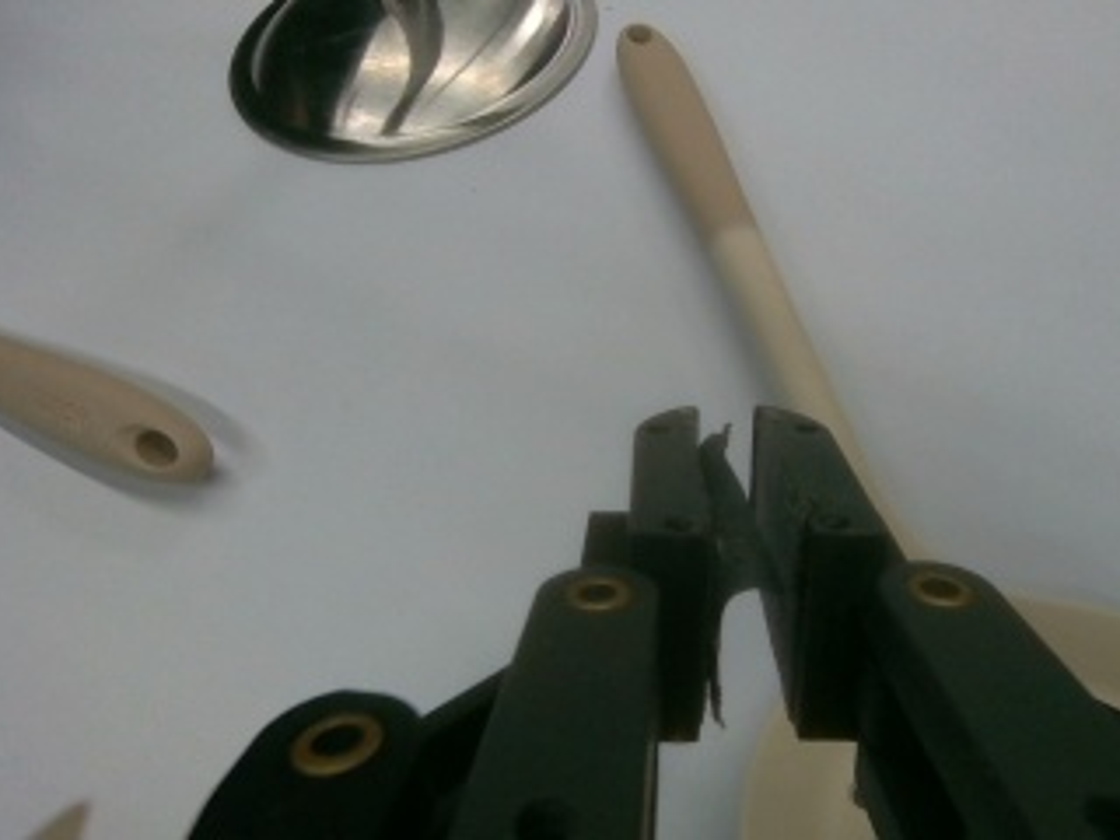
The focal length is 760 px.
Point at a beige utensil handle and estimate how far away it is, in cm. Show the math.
Position in the image: (47, 393)
Edges: (45, 433), (75, 362)
Span in pixels = √((75 − 45)² + (433 − 362)²) = 77 px
Physical span ≈ 2.2 cm
Distance from the camera = focal length × physical span ÷ span in pixels = 760 × 2.2 ÷ 77 = 21.7 cm
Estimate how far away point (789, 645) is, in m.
0.080
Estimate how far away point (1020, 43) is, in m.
0.287
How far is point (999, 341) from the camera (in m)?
0.220
